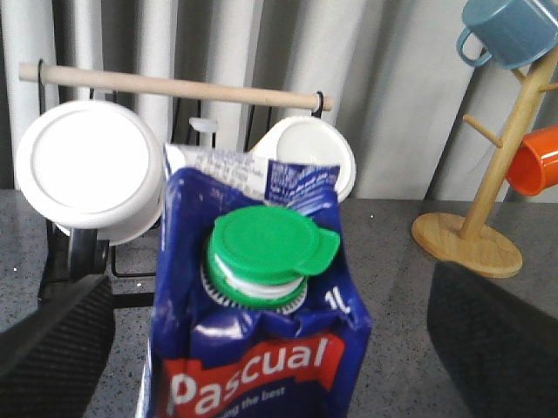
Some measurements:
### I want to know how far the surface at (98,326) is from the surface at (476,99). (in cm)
roughly 59.1 cm

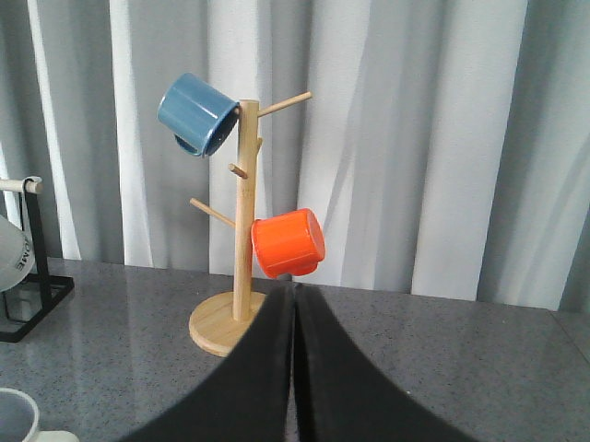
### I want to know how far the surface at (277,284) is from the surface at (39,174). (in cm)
roughly 41.4 cm

